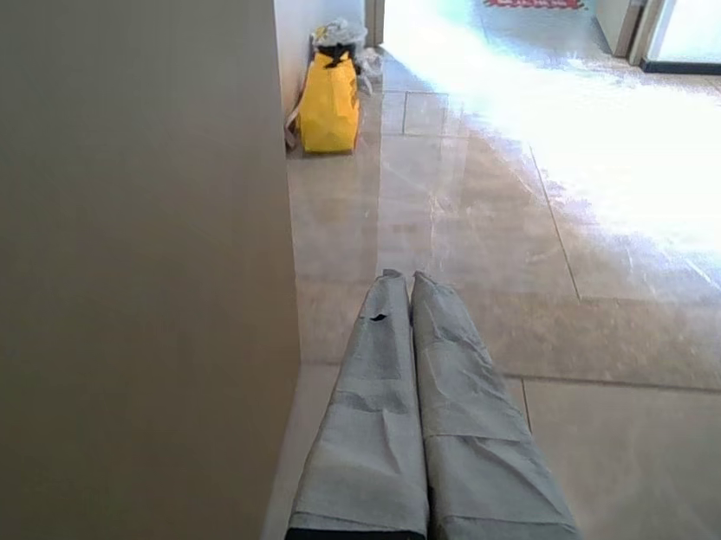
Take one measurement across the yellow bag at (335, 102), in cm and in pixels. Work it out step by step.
Physical span ≈ 18.4 cm
Endpoints: (301, 102), (359, 102)
Span in the image = 359 - 301 = 58 px
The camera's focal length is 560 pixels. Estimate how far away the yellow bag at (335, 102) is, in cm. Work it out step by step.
Distance from the camera = focal length * physical span / span in the image = 560 * 18.4 / 58 = 177.7 cm
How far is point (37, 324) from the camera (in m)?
0.27
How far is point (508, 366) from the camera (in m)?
1.08
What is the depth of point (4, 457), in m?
0.25
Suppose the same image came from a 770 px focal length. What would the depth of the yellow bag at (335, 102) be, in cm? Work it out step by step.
Distance from the camera = focal length * physical span / span in the image = 770 * 18.4 / 58 = 244.3 cm
